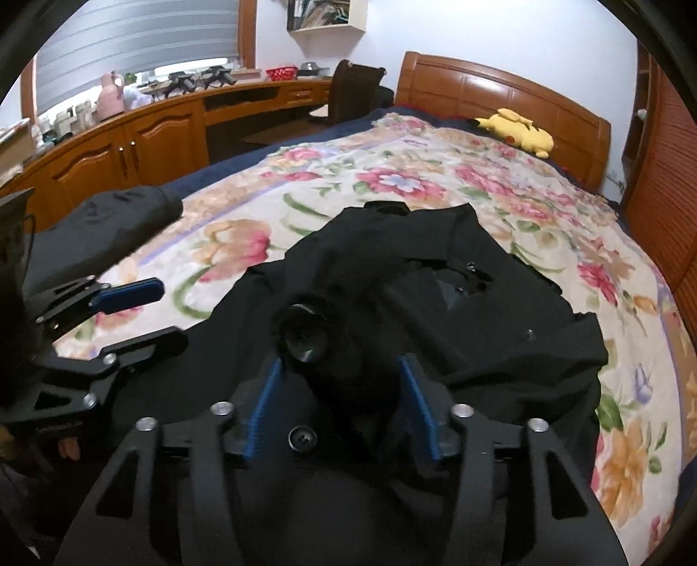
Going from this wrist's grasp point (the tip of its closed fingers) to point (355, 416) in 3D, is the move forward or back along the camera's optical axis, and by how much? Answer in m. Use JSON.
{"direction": "forward", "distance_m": 0.066}

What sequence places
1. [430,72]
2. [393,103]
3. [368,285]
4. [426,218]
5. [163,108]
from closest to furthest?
[368,285] → [426,218] → [163,108] → [430,72] → [393,103]

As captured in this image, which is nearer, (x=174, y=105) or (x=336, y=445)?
(x=336, y=445)

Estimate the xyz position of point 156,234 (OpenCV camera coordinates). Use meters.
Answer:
(-0.339, -0.099, 0.400)

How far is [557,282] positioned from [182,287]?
0.60 metres

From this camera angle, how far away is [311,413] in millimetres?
201

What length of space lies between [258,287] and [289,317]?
0.18 meters

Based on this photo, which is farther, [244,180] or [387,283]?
[244,180]

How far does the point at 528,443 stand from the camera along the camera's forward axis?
0.175 feet

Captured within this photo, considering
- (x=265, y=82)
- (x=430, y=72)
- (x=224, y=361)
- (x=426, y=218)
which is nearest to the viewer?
(x=224, y=361)

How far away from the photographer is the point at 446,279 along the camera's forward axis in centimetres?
34.1

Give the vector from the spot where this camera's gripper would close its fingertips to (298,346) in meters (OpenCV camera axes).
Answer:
(-0.023, -0.007, 0.003)

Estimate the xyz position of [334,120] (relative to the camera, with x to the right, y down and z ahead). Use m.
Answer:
(-0.029, -0.797, 1.090)

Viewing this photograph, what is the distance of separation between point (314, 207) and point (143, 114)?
2.983ft

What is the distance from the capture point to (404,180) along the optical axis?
2.010 feet

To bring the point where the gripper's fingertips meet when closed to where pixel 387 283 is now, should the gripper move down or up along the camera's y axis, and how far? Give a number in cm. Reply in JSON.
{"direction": "up", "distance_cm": 4.3}

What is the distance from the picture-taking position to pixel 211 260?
35.3 centimetres

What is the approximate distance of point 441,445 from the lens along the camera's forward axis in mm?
61

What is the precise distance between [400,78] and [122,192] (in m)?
1.77

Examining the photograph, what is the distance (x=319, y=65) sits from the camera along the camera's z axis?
159.8cm

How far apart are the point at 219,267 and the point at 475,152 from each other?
3.931 ft

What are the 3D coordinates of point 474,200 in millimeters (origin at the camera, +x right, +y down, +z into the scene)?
(326, -216, 574)

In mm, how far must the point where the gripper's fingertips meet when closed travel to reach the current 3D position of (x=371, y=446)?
100

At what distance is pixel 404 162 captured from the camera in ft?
2.38

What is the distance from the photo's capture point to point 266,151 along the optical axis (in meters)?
0.74

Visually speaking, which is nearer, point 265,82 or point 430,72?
point 265,82

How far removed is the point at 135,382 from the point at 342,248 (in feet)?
0.93
